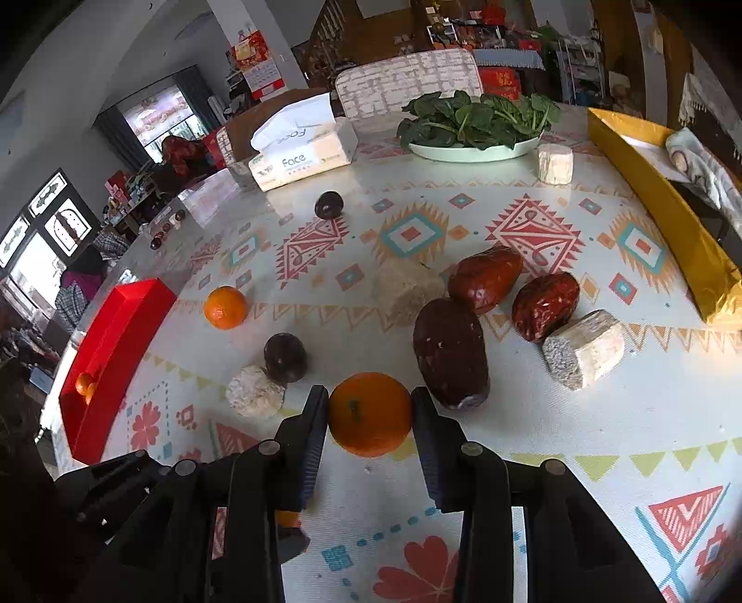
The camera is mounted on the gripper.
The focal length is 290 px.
| object width the dark fruit @ 284,355 | 23 mm |
| less depth (the dark fruit @ 284,355 vs the red box @ 127,336) | the dark fruit |
